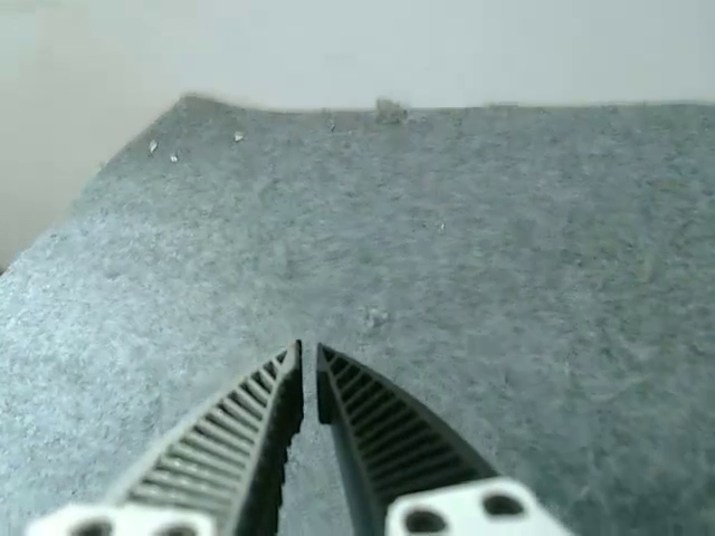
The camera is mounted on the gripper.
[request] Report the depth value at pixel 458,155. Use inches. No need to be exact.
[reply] 14 inches
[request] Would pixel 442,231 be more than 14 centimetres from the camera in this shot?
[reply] Yes
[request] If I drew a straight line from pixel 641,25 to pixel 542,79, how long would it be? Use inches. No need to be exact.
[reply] 3 inches
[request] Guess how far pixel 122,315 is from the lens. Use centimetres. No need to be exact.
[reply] 32 centimetres
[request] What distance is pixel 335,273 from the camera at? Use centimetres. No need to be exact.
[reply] 30 centimetres
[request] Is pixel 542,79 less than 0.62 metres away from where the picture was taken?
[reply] Yes
